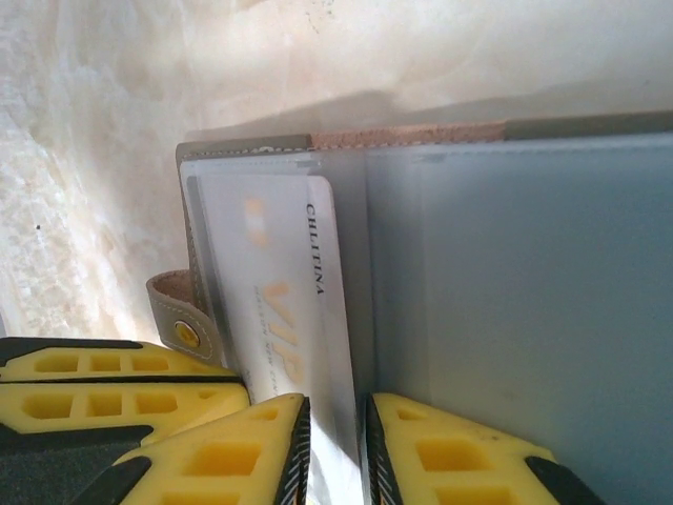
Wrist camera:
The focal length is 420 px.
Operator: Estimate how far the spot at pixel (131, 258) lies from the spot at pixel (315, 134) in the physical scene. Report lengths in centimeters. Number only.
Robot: 13
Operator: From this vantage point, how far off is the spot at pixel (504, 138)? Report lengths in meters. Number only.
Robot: 0.07
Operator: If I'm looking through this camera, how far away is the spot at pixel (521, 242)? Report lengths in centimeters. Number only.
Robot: 6
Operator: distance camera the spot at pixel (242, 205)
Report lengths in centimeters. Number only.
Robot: 10
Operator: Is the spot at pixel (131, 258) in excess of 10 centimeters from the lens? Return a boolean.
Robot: true
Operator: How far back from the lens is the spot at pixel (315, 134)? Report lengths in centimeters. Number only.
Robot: 9
